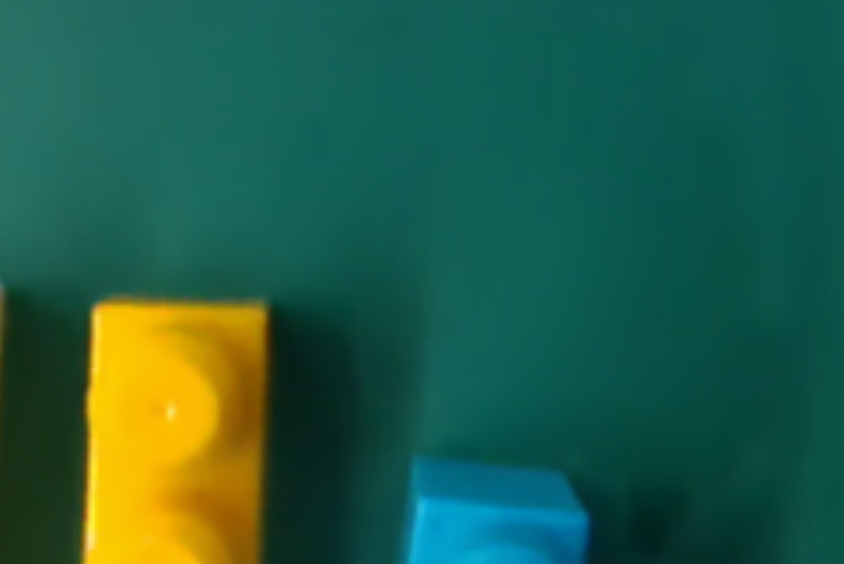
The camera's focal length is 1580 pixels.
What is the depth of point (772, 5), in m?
0.319
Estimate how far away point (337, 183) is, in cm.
31.4
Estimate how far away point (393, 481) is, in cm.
32.1
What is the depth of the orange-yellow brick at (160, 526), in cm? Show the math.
Physical size ≈ 3.1 cm
Endpoints: (87, 523), (259, 530)
Apparent size = √((259 − 87)² + (530 − 523)²) = 172 px
Distance = focal length × physical size / apparent size = 1580 × 3.1 / 172 = 28.5 cm
